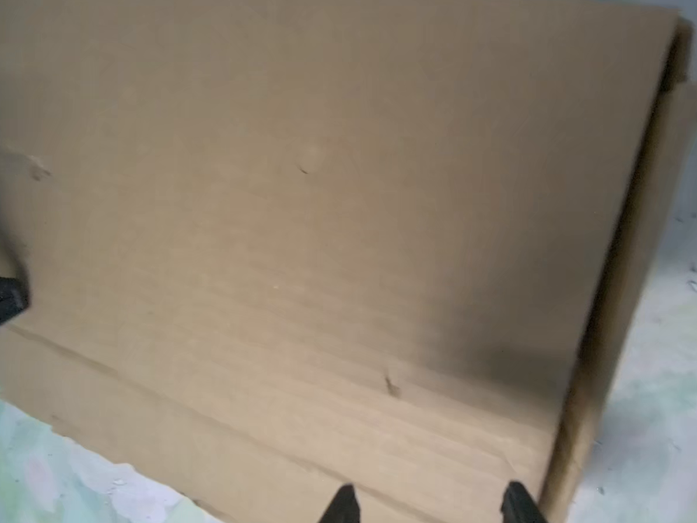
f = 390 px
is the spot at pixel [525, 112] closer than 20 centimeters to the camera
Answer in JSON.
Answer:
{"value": true}
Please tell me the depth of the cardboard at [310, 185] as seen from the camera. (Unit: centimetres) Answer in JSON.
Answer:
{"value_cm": 14.3}
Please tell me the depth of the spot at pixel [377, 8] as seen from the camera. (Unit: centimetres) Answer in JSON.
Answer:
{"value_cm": 12.7}
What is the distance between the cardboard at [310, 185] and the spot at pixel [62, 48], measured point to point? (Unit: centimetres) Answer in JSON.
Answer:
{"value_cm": 12.8}
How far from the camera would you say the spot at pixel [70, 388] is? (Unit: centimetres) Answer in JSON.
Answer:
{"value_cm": 22.2}
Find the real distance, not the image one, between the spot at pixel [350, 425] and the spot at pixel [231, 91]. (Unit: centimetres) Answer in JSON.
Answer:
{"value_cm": 12.1}
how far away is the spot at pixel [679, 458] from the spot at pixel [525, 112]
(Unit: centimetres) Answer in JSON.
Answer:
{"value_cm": 15.8}
